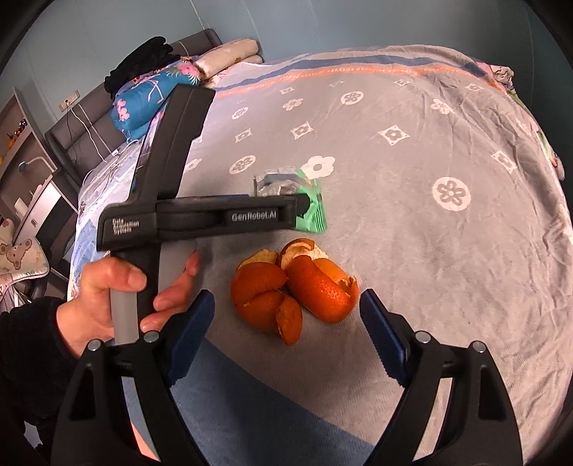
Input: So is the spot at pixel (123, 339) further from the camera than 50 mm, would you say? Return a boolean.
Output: True
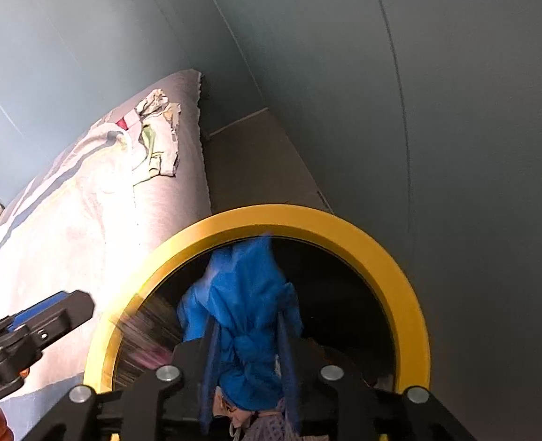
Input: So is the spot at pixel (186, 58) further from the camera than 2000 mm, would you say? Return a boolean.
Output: False
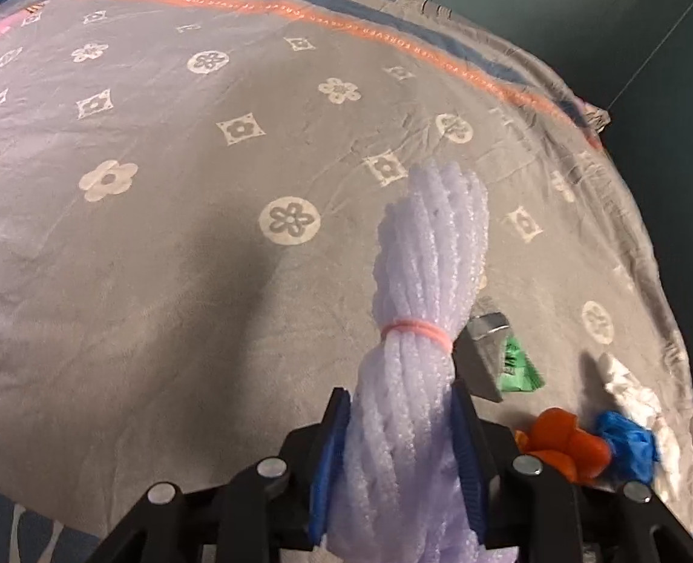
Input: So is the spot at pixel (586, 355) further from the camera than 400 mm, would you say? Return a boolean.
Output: False
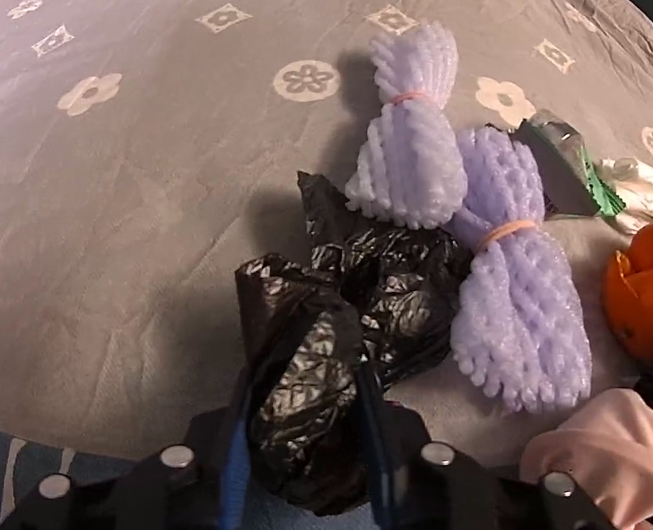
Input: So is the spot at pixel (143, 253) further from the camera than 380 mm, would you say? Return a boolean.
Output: False
